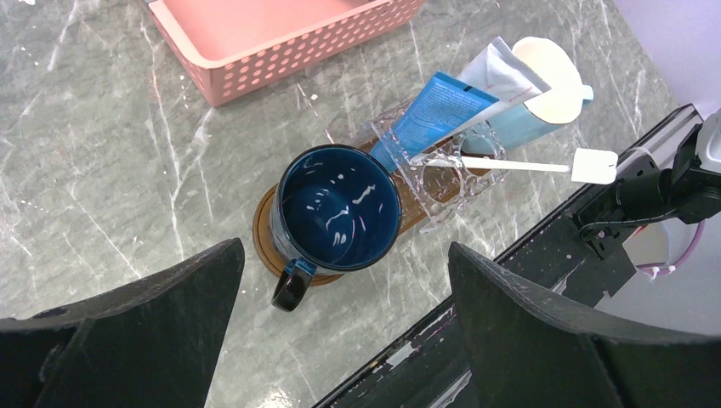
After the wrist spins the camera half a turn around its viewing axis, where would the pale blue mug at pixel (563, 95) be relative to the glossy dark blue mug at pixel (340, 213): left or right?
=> left
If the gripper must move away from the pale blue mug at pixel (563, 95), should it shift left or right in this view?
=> left
